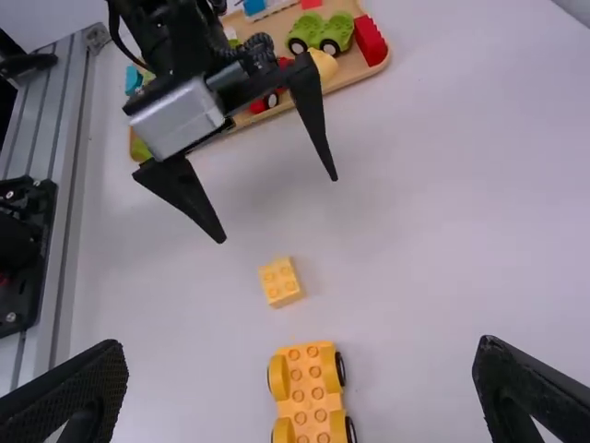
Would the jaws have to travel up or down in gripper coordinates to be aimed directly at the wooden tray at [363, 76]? Up.
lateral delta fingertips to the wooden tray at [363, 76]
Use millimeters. Right 83 mm.
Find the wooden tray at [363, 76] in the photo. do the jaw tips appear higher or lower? Lower.
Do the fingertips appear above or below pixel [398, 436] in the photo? Above.
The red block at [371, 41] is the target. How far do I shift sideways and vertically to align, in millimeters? Right 90 mm, up 83 mm.
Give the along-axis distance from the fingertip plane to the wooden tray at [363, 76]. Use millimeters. Roughly 423 mm.
